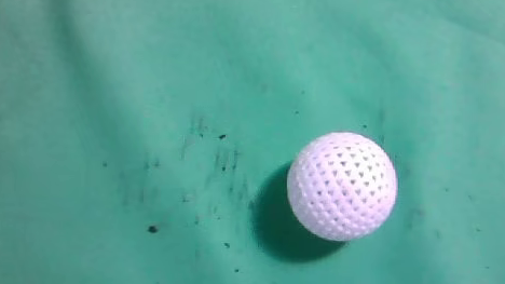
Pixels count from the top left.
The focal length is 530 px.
Please tell me the depth of the ball as seen from the camera. Reply in plain English.

Somewhere near 182 mm.

Ignore everything else; how wide is the ball? Reply in plain English.

Maybe 40 mm.

